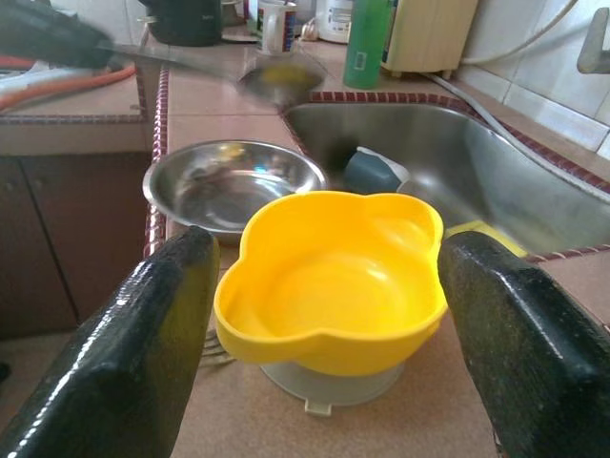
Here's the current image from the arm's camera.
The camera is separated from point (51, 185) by 803 mm.
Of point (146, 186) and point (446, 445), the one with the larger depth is point (146, 186).
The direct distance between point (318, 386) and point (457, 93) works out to 625 mm.
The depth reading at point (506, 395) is 70 mm.
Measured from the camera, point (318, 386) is 195 mm away.
